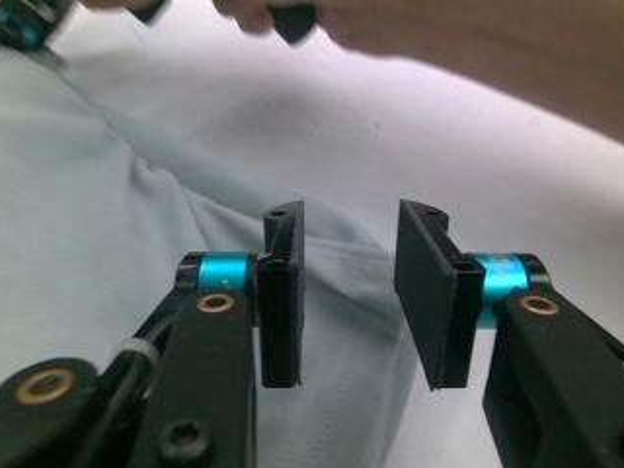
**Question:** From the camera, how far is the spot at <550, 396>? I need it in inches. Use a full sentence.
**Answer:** From where the picture was taken, the spot at <550, 396> is about 2.2 inches away.

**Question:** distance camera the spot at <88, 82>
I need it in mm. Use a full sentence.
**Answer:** Relative to the camera, the spot at <88, 82> sits at a depth of 220 millimetres.

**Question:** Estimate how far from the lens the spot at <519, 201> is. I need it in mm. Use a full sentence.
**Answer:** The spot at <519, 201> sits 209 millimetres from the camera.

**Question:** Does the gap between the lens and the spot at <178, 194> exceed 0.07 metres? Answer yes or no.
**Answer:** yes

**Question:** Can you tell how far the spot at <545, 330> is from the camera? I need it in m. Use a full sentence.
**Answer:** The distance between the lens and the spot at <545, 330> is 0.066 metres.

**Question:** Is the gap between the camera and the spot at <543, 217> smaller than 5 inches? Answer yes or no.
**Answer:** no

